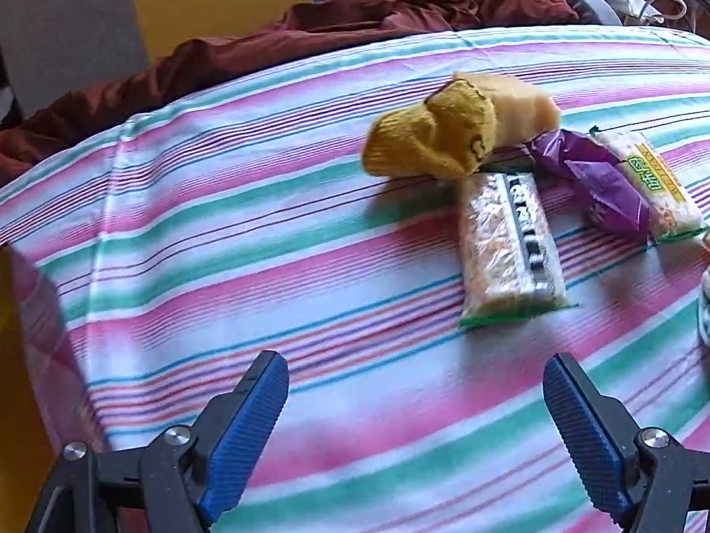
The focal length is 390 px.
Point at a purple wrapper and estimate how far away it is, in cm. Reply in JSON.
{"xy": [599, 179], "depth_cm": 20.4}
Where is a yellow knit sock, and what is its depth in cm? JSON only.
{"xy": [433, 134], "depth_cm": 20.9}
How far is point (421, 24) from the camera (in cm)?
45.5
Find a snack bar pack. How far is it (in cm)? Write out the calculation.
Position in the image: (510, 246)
Edge pixels: (460, 253), (552, 234)
Size in the image = √((552 - 460)² + (253 - 234)²) = 94 px
Real size ≈ 5.0 cm
Depth = focal length × real size / size in the image = 390 × 5.0 / 94 = 20.7 cm
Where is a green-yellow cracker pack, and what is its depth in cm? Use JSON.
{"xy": [650, 185], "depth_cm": 22.8}
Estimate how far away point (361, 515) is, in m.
0.136
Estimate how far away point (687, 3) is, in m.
1.107
